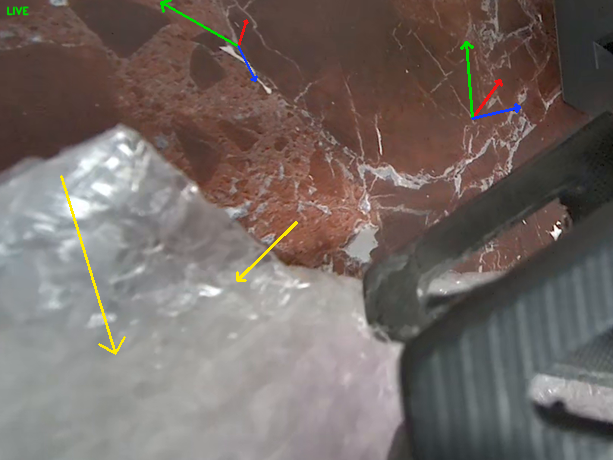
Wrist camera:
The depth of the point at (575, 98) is 35 cm.
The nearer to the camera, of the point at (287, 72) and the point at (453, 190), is the point at (287, 72).
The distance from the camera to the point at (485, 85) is 31 cm.
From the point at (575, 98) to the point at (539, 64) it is 4 cm.
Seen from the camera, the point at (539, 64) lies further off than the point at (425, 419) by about 28 cm.
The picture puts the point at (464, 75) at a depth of 30 cm.
